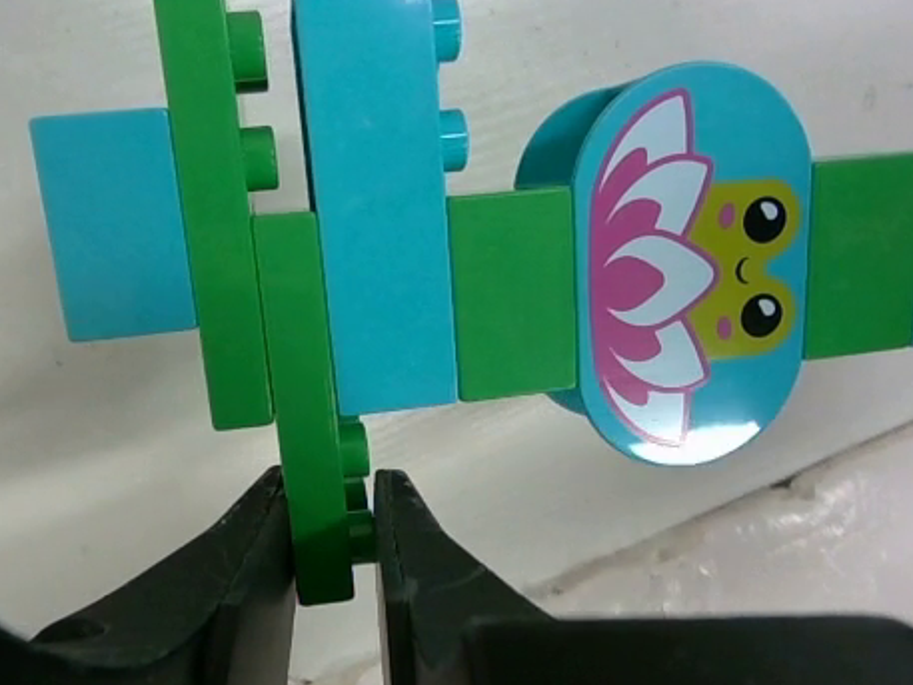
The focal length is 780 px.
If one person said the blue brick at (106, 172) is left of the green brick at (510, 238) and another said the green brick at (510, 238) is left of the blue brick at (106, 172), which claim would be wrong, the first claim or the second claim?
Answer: the second claim
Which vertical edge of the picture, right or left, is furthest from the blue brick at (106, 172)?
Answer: right
